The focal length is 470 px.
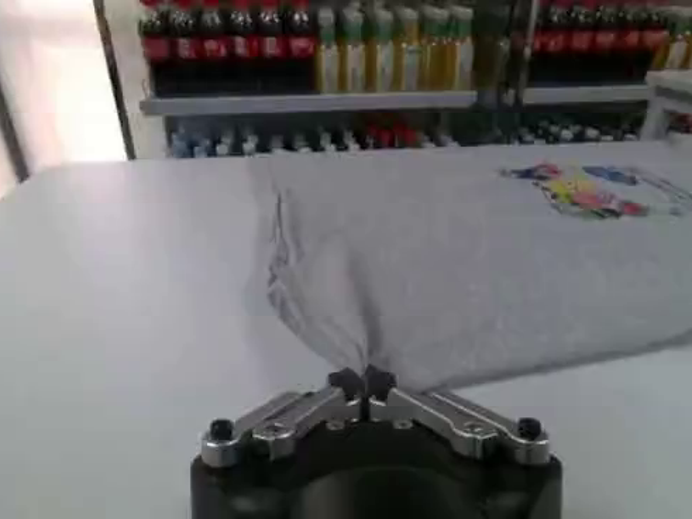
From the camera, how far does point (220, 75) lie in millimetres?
1196

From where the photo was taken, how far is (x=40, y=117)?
172.5cm

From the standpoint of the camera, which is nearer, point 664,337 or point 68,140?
point 664,337

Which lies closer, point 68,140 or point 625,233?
point 625,233

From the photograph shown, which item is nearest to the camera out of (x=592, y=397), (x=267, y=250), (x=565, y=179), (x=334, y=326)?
(x=592, y=397)

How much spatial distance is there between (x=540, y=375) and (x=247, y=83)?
1.16 meters

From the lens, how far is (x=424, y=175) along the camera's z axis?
49.0 centimetres

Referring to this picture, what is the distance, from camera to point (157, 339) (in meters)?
0.26

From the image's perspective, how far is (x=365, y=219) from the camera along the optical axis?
39.5 cm

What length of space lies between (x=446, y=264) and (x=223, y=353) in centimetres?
16.7

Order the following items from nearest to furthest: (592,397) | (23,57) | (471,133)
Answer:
(592,397) → (471,133) → (23,57)

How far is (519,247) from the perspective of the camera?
0.36m

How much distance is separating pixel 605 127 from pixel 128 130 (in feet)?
4.63

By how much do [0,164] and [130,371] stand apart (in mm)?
2044

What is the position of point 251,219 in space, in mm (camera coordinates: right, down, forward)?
(-81, -34, 394)

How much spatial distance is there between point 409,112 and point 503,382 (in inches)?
52.21

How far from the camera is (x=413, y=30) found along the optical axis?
1206mm

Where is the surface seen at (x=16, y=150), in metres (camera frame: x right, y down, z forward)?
(-1.266, -0.419, 1.738)

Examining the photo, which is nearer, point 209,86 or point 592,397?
point 592,397

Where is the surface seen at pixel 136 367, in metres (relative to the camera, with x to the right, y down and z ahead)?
(-0.108, 0.056, 0.235)

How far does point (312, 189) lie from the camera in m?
0.45

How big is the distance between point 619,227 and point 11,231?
49.7 centimetres

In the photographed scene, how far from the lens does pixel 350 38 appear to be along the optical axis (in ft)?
3.95
